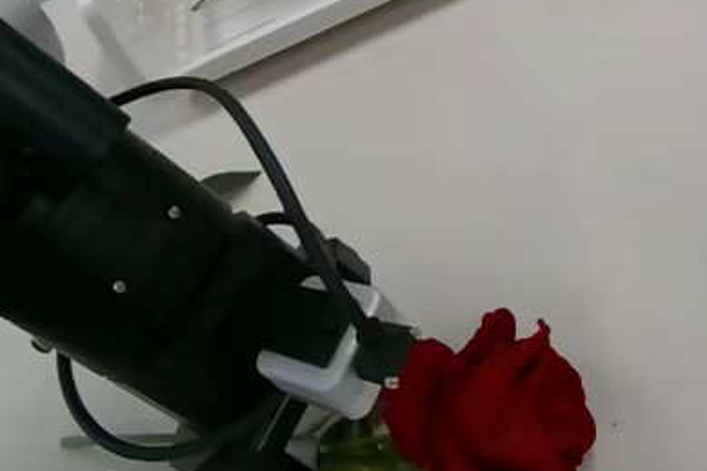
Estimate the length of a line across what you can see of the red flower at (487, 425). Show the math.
True size ≈ 7.8 cm
Edges: (424, 467), (573, 369)
Size in the image = √((573 − 424)² + (467 − 369)²) = 178 px
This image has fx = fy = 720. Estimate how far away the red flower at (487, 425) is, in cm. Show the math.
Depth = focal length × true size ÷ size in the image = 720 × 7.8 ÷ 178 = 31.6 cm
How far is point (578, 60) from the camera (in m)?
0.51
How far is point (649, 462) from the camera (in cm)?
31.4
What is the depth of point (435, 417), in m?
0.30
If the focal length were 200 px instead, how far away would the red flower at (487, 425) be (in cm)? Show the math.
Depth = focal length × true size ÷ size in the image = 200 × 7.8 ÷ 178 = 8.8 cm
